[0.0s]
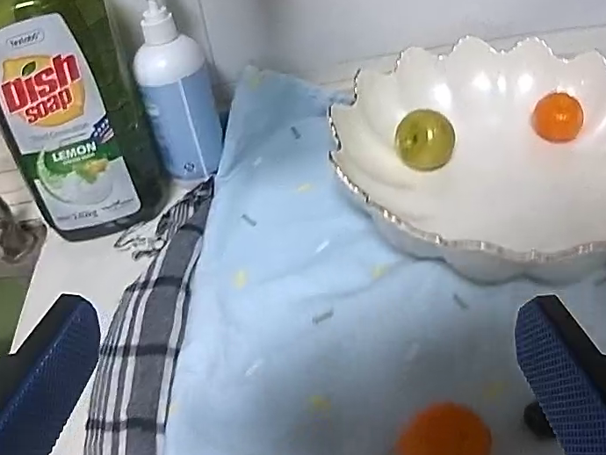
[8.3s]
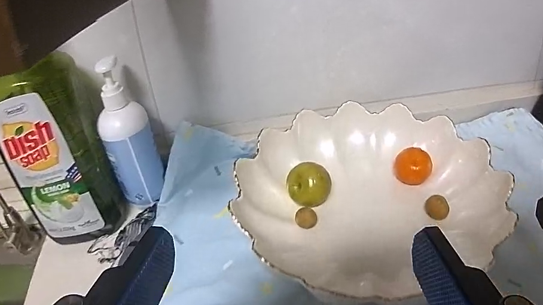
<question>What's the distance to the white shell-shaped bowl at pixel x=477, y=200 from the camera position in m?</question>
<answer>0.348 m</answer>
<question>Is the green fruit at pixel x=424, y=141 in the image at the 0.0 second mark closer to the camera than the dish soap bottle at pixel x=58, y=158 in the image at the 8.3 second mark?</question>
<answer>nope</answer>
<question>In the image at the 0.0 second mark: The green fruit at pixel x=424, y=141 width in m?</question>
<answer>0.049 m</answer>
